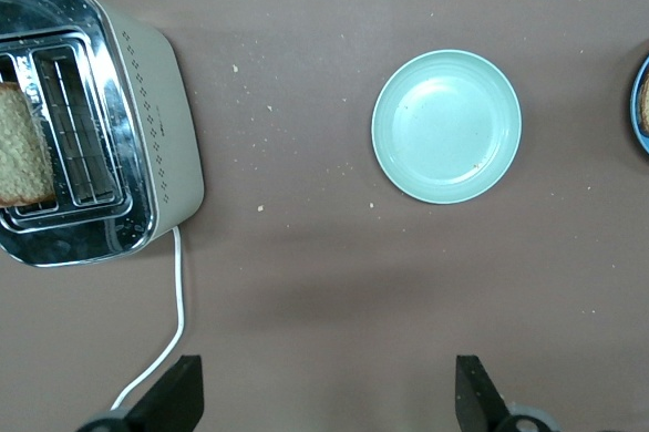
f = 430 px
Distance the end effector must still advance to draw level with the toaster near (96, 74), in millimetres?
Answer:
221
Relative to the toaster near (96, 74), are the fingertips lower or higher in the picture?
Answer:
lower
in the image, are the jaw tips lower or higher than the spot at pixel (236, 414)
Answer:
higher
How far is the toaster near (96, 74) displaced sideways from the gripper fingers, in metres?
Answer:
left 0.218
